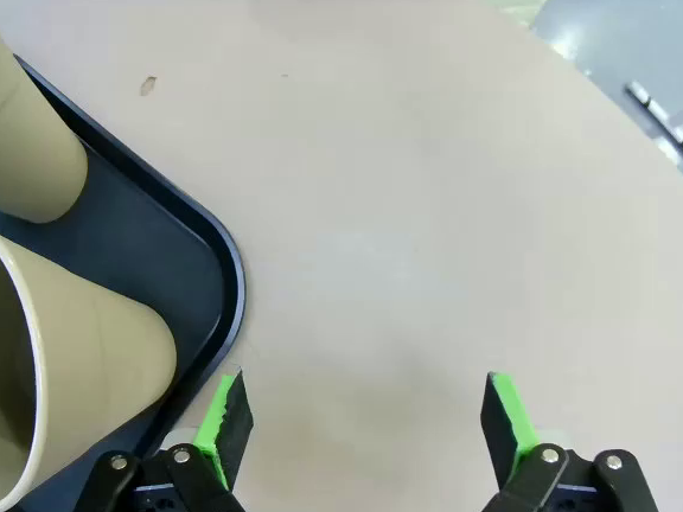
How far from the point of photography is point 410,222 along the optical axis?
0.864 ft

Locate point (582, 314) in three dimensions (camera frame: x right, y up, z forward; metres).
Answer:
(0.167, -0.040, 0.264)

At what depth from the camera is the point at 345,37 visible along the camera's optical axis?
0.284 metres

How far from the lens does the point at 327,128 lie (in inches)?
10.60

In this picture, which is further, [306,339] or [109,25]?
[109,25]

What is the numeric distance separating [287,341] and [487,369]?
0.124 m

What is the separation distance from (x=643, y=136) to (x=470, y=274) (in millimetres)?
218

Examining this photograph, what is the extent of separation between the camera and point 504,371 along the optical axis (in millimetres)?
252

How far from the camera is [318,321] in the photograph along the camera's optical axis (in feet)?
0.812

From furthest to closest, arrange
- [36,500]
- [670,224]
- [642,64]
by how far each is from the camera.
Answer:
[642,64] > [670,224] > [36,500]

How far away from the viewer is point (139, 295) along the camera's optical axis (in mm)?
233

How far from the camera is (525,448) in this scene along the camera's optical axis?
91 mm

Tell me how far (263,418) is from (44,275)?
163mm

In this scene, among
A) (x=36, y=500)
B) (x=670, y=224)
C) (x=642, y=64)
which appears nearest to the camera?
(x=36, y=500)

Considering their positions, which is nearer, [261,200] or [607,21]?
[261,200]

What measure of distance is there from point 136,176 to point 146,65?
92 millimetres

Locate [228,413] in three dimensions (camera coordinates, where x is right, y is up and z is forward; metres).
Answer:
(-0.032, -0.044, 0.114)

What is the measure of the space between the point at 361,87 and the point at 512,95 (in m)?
0.115

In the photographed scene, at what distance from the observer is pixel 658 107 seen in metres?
1.238

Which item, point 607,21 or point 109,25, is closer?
point 109,25

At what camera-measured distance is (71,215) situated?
0.239m

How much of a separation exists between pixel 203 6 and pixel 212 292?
218 mm

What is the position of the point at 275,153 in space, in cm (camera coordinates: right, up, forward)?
(-4.1, 6.4, 26.3)
